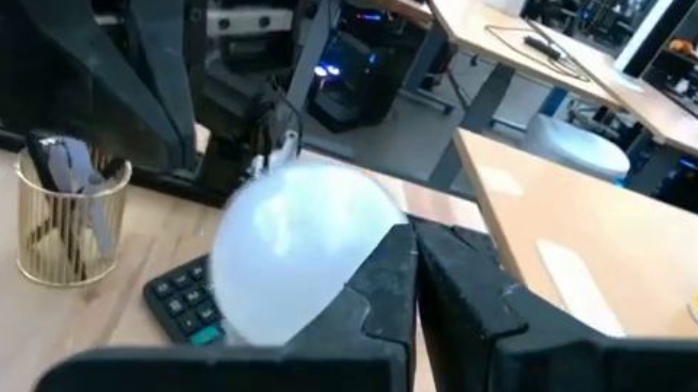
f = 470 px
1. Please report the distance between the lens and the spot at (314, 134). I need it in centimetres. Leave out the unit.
225
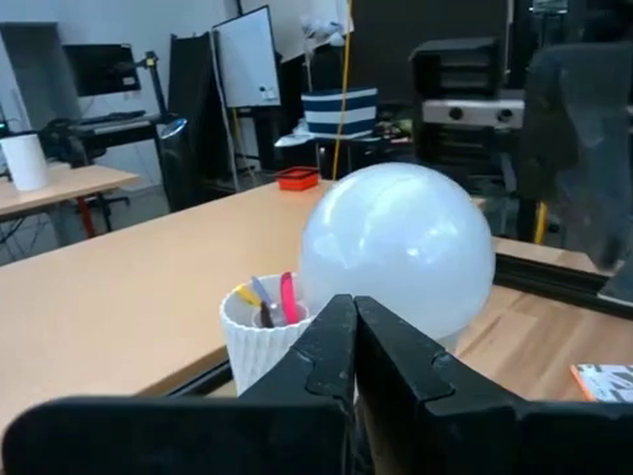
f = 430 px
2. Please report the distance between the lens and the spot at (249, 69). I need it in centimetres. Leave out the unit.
357
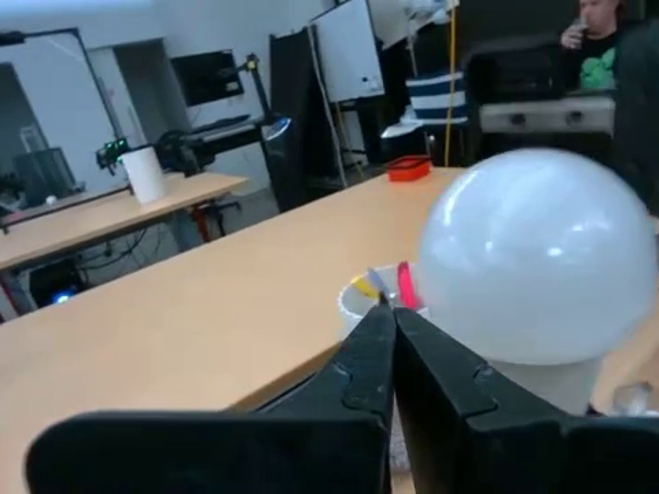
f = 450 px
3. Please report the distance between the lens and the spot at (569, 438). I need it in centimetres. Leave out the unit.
3
